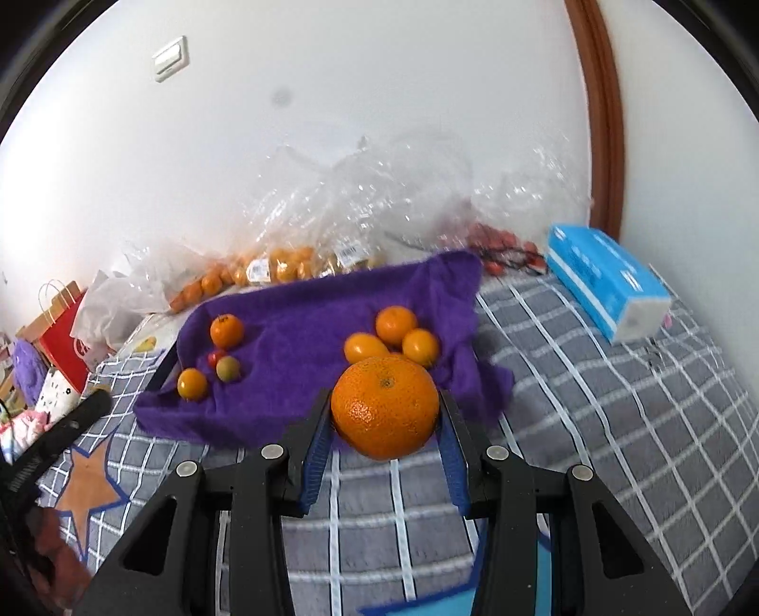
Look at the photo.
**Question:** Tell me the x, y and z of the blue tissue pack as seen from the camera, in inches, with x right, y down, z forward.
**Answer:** (8.2, -0.8, 7.4)

